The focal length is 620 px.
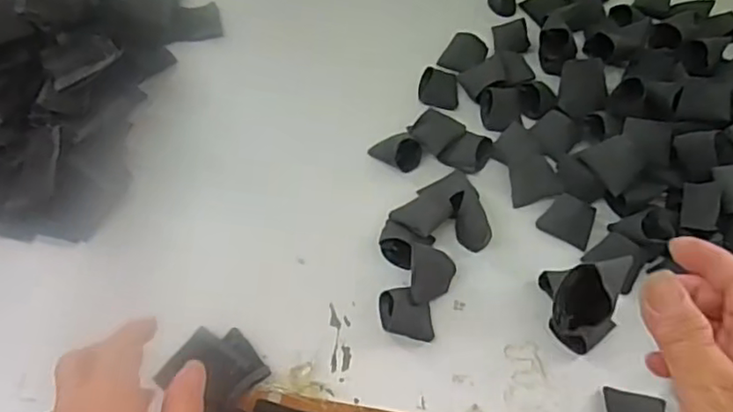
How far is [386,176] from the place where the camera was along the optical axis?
52.3 cm

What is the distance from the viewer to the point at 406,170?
1.732 ft

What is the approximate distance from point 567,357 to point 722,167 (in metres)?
0.185

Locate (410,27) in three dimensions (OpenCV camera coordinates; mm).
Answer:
(45, -180, 630)

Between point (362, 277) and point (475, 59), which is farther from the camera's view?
point (475, 59)

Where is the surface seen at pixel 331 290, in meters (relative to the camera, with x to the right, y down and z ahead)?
(-0.027, 0.064, 0.475)

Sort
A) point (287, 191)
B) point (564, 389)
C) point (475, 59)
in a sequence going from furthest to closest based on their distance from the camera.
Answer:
point (475, 59) > point (287, 191) > point (564, 389)

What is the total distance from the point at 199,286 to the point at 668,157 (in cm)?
38.8

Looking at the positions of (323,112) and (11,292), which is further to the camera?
(323,112)

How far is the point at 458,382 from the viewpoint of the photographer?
440mm

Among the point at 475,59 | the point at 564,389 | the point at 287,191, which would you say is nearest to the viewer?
the point at 564,389

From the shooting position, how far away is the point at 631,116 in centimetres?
52.6

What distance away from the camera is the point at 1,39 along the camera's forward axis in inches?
20.04

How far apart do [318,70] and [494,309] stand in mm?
278

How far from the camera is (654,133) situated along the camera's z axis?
50.2 cm

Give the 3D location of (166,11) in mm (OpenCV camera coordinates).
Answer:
(-190, -185, 604)

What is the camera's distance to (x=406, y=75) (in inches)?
22.96

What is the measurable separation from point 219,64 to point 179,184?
0.135m

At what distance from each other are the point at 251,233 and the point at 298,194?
0.165 feet

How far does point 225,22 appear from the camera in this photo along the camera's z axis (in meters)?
0.628

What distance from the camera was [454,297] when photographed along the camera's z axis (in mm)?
474

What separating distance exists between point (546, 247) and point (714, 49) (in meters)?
0.245

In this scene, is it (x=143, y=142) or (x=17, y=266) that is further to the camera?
(x=143, y=142)
